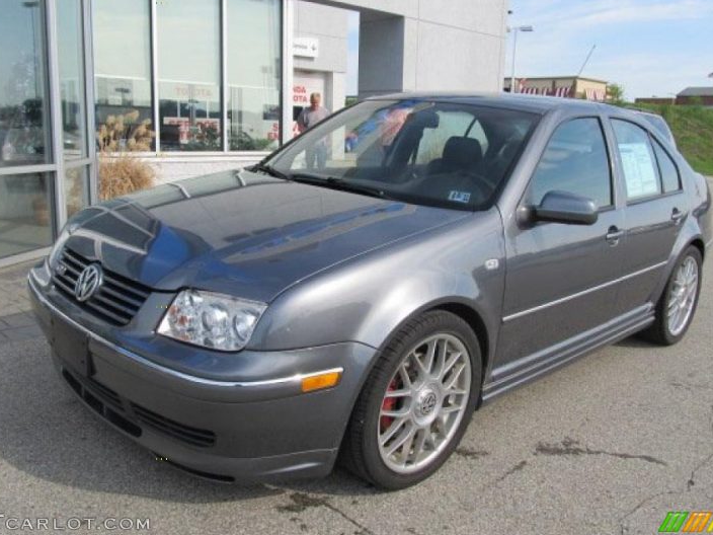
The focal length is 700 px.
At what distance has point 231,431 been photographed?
2.45 meters

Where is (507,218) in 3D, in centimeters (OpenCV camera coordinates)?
(70, -23, 324)

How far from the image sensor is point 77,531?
2581 millimetres

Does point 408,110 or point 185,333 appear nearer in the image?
point 185,333

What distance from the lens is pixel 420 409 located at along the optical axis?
2.98 metres

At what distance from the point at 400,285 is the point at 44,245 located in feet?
16.9

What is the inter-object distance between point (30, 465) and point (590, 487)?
2.40 m

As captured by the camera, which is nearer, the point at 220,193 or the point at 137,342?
the point at 137,342

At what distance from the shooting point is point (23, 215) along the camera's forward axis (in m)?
6.49

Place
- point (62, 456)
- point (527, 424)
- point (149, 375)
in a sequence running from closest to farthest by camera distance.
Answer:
1. point (149, 375)
2. point (62, 456)
3. point (527, 424)

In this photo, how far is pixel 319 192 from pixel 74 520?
5.85ft

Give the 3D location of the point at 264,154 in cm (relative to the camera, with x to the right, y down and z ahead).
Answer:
(-140, -173, 1073)

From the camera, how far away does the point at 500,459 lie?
3289 mm

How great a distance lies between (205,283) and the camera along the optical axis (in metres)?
2.54

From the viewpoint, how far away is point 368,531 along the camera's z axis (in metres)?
2.68

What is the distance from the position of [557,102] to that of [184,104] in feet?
23.3

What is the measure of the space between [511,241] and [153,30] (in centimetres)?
774

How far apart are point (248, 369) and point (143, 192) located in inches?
67.8

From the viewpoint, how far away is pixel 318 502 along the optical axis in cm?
284

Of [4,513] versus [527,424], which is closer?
[4,513]

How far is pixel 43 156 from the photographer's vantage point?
21.6 ft

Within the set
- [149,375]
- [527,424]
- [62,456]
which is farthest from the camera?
[527,424]

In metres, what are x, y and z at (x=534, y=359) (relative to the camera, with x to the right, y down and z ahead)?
(0.89, 0.46, 3.55)
